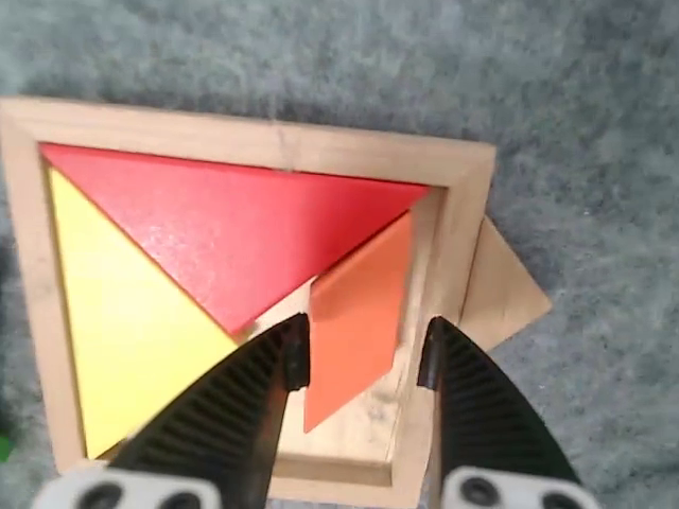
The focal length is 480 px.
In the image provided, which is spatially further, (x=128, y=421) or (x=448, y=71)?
(x=128, y=421)

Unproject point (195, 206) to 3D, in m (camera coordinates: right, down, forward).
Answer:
(-0.039, -0.012, 0.122)

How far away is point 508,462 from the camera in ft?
0.26

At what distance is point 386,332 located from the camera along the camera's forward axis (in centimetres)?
13.7

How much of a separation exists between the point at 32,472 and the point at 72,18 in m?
0.16

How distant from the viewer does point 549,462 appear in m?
0.08

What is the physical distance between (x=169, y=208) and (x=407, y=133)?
0.06 meters

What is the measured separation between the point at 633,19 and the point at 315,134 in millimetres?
79

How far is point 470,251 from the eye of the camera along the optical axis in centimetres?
12.6

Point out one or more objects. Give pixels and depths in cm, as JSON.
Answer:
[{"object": "plain wood-coloured triangle", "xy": [504, 298], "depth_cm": 13.2}, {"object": "orange parallelogram", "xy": [355, 319], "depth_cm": 13.5}, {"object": "red triangle", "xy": [234, 223], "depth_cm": 12.3}, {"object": "tray", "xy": [266, 132], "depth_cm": 11.5}]

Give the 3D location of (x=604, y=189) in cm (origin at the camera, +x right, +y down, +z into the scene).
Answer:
(6.8, -1.8, 12.8)

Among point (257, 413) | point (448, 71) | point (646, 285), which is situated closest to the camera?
point (257, 413)

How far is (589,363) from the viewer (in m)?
0.15

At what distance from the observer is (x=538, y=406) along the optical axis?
0.16 metres

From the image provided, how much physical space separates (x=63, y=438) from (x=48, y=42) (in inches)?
4.71

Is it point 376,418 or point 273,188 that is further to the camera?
point 376,418

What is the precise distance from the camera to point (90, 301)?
0.14 metres

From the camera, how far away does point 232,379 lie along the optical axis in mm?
100
